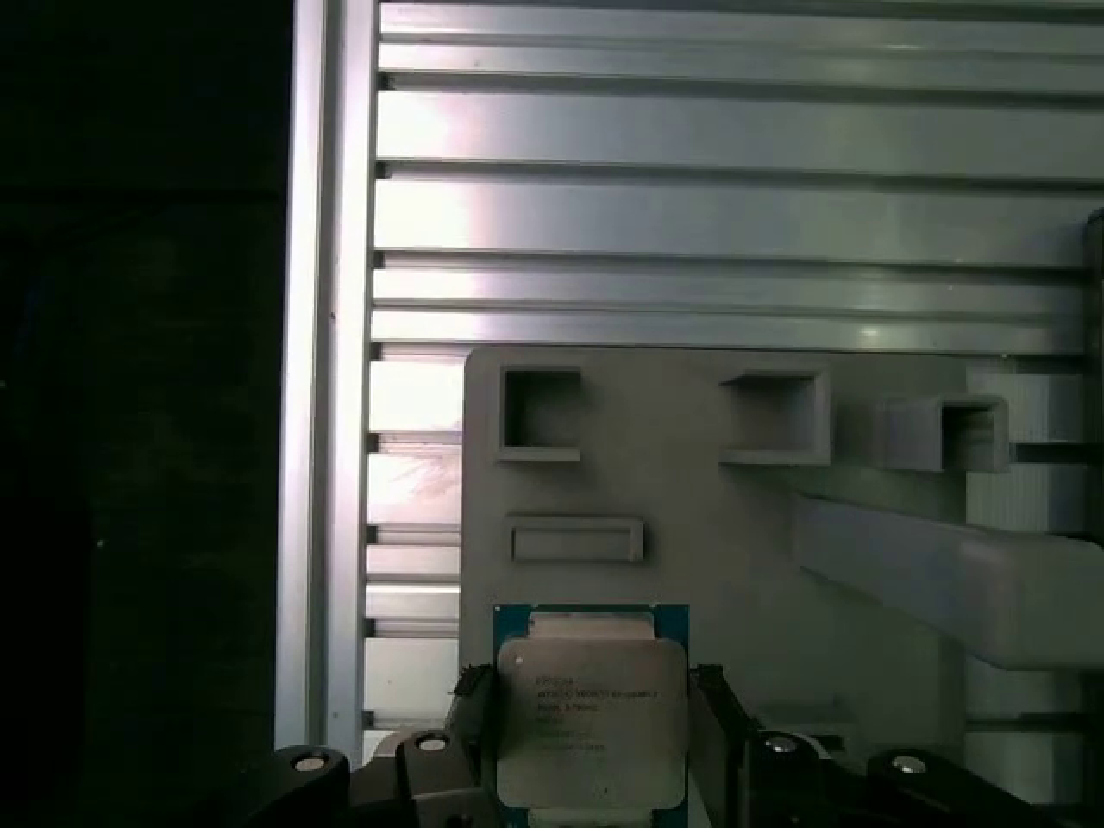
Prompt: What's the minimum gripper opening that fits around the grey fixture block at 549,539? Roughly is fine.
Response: ~2 centimetres

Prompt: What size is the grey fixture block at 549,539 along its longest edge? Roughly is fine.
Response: ~5 centimetres

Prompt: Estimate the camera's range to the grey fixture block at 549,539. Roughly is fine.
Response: ~28 centimetres

